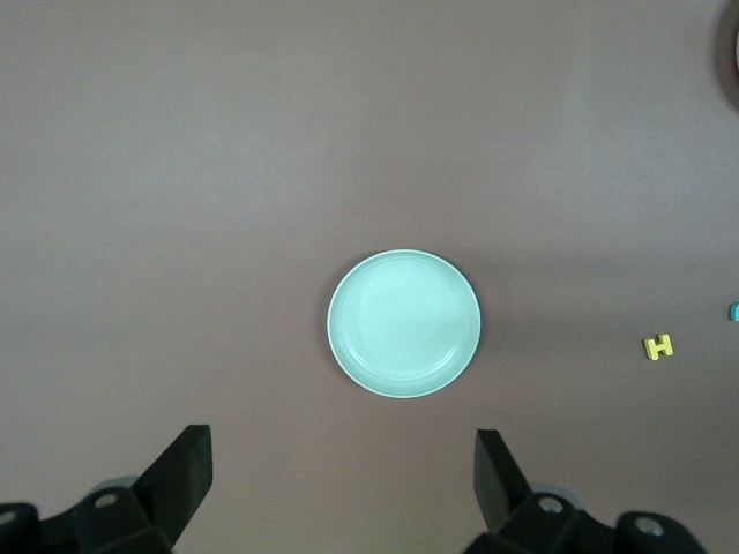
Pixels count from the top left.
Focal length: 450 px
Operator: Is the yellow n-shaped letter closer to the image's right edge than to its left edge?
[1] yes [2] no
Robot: [1]
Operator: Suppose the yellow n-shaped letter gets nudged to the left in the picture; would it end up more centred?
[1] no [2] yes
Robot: [2]
